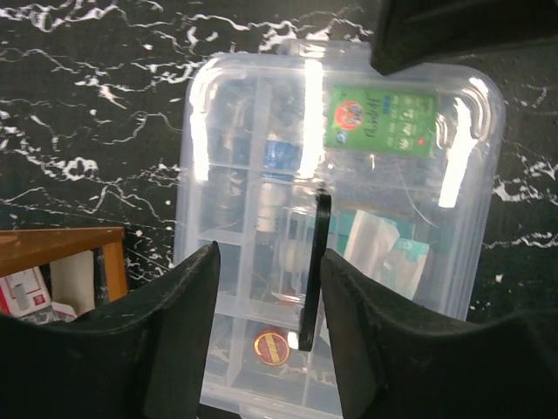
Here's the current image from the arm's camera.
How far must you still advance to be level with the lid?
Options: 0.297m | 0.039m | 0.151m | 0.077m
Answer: 0.077m
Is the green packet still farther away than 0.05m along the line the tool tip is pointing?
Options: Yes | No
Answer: Yes
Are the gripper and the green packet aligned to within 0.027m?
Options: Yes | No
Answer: No
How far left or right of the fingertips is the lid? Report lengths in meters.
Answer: Right by 0.006m
